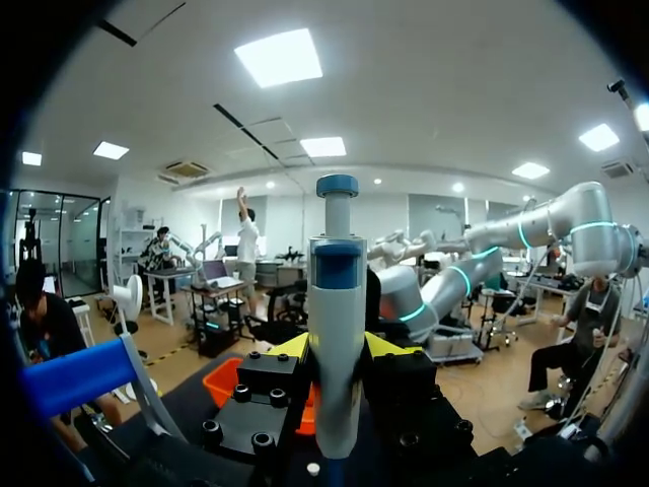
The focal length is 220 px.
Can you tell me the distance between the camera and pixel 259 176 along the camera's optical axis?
3.82 m

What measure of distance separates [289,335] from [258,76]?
226.4cm

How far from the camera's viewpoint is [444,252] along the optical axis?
1814mm

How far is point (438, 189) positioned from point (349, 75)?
12.286ft

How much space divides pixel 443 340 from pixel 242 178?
4.26m

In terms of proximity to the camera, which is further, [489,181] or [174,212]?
[174,212]

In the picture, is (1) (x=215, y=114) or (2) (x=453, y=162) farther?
(2) (x=453, y=162)

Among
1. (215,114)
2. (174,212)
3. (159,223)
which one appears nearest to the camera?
(215,114)

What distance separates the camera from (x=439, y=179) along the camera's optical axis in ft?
12.08

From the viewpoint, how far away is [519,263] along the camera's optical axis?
3728 millimetres

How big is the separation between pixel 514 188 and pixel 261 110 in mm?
4907

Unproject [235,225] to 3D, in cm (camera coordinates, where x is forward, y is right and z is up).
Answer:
(562.2, -279.3, 79.5)

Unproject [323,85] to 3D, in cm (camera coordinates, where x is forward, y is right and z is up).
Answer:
(153.6, -9.6, 154.5)

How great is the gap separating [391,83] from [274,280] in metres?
4.71

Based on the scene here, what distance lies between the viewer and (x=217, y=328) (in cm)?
224.1

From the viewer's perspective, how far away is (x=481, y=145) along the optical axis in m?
2.23

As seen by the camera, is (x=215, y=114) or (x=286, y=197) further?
(x=286, y=197)

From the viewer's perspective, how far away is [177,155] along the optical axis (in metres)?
2.55

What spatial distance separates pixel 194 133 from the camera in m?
2.05

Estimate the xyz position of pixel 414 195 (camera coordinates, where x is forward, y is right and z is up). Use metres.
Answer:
(4.989, 1.990, 1.460)

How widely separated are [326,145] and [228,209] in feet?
13.49

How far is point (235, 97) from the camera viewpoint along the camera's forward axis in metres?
1.55

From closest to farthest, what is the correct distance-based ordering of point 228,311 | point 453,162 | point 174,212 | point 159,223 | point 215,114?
1. point 215,114
2. point 228,311
3. point 453,162
4. point 159,223
5. point 174,212
